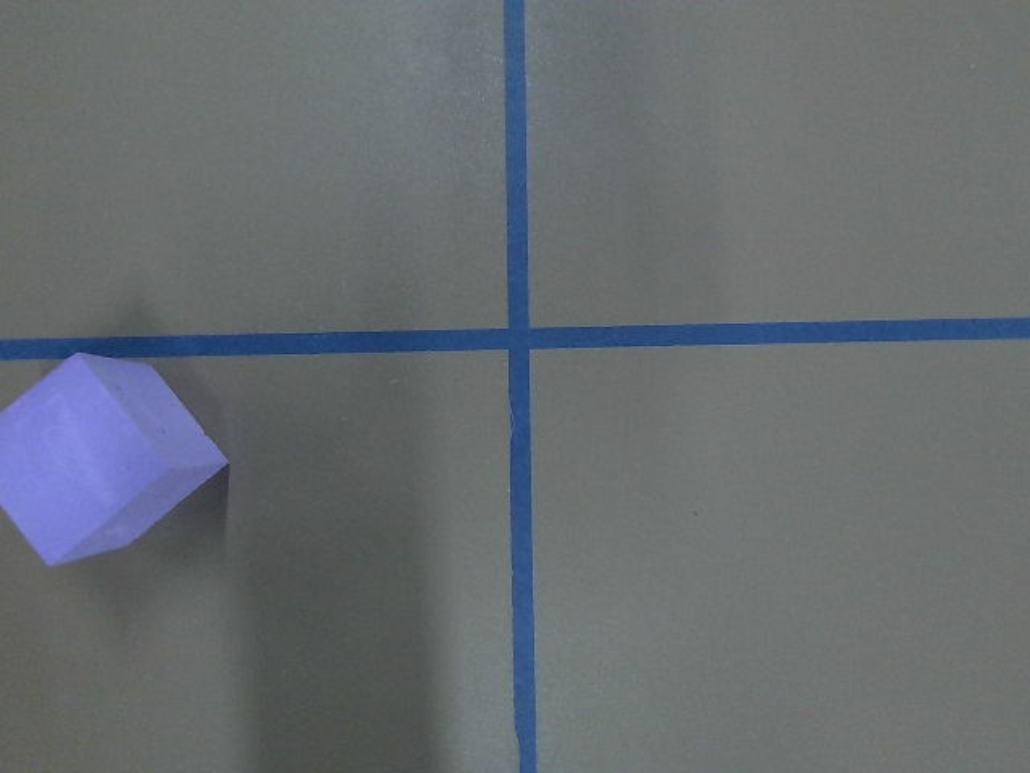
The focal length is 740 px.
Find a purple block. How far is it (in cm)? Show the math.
Location: (105, 454)
Edge pixels: (11, 521), (173, 391)
Size in the image = sqrt((173 - 11)^2 + (521 - 391)^2) = 208 px
Actual size: about 8.3 cm
Depth = focal length * actual size / size in the image = 740 * 8.3 / 208 = 29.5 cm
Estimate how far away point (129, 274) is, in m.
0.353
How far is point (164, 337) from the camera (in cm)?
35.2
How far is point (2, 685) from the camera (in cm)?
34.6
